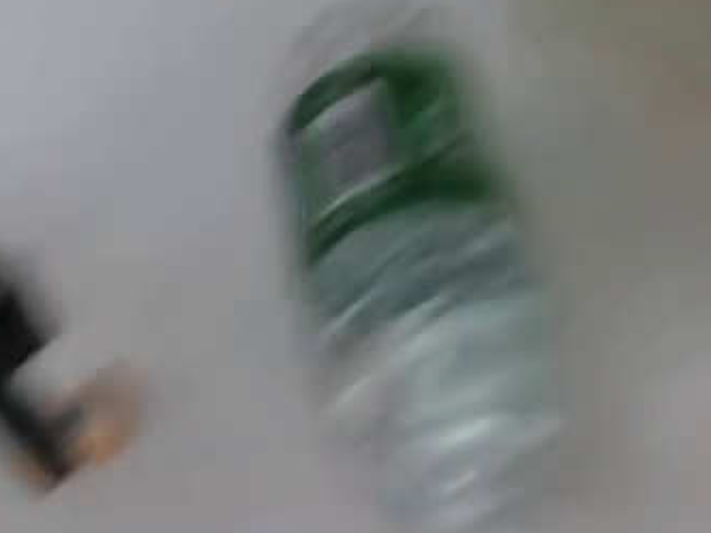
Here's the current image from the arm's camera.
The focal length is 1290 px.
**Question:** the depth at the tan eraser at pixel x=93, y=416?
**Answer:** 37.9 centimetres

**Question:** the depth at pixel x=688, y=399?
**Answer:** 32.9 centimetres

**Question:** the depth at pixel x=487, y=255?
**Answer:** 31.1 centimetres

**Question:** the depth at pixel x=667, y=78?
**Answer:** 38.0 centimetres

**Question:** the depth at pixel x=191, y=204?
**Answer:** 42.7 centimetres

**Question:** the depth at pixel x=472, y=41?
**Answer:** 41.7 centimetres

